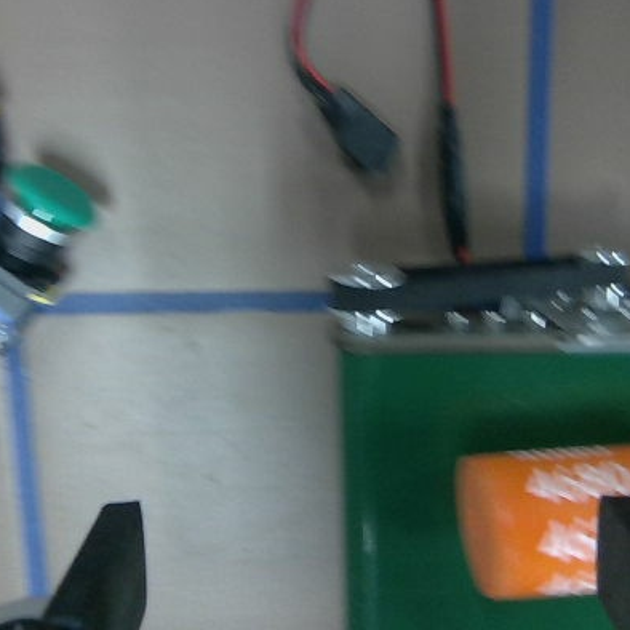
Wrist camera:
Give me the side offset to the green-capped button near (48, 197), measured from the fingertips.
Measured sideways from the fingers, the position of the green-capped button near (48, 197) is 4.9 inches left.

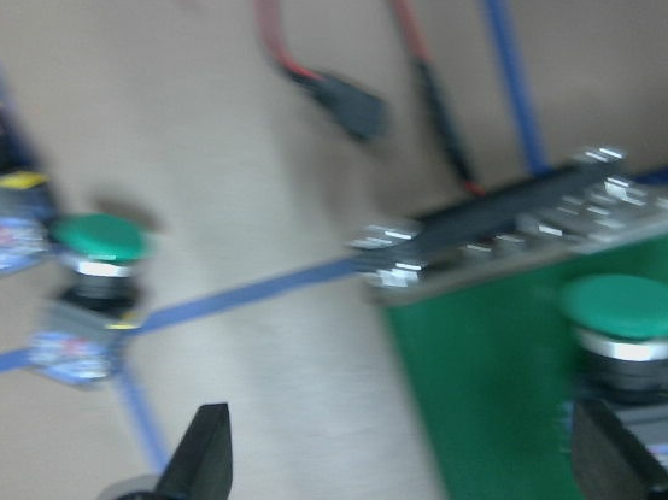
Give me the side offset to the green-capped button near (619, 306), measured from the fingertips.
Measured sideways from the fingers, the position of the green-capped button near (619, 306) is 3.4 inches right.

